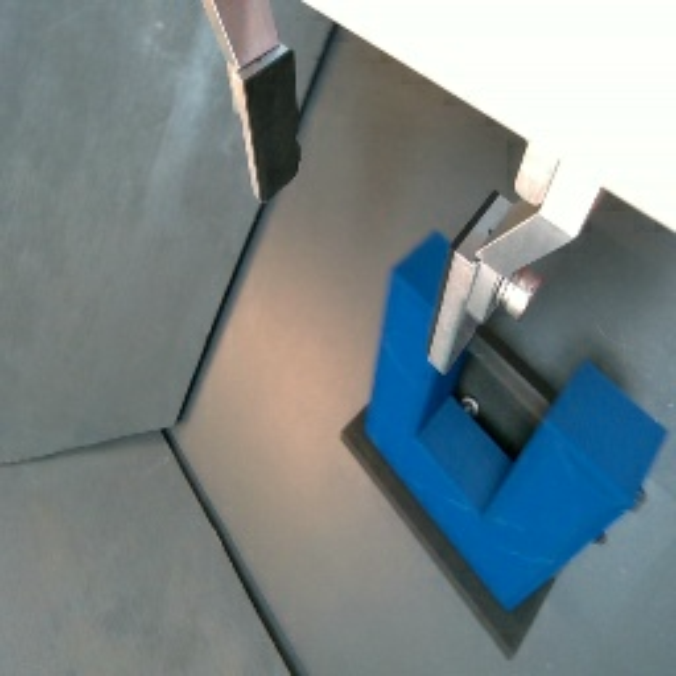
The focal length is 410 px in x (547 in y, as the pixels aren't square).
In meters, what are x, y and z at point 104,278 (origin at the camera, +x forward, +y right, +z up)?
(0.332, -0.183, 0.036)

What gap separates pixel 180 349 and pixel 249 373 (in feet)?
0.22

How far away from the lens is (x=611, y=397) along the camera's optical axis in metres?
0.14

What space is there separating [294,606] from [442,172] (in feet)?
0.83

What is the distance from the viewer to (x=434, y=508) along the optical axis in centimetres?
21.6

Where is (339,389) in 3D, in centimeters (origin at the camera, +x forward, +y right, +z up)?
(29.0, 0.6, -2.7)

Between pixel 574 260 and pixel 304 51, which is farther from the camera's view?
pixel 304 51

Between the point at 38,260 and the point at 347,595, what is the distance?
30.6 centimetres

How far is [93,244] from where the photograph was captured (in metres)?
0.32

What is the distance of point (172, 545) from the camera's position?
0.34 metres

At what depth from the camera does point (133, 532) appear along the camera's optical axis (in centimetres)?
34.8

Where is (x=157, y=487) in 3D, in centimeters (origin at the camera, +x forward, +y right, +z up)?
(36.5, -15.5, -10.0)

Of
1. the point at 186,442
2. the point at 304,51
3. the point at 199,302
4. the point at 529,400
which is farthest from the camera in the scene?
the point at 186,442

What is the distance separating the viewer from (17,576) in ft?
1.09

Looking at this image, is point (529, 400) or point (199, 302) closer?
point (529, 400)

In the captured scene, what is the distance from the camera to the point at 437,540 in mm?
217

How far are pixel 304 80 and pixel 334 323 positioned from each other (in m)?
0.13

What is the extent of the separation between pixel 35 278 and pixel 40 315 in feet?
0.08

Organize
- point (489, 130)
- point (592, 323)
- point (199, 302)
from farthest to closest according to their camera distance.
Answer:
point (199, 302)
point (489, 130)
point (592, 323)

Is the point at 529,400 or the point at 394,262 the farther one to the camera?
the point at 394,262

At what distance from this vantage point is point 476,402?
0.747 feet

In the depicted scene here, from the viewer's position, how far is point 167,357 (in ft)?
1.17
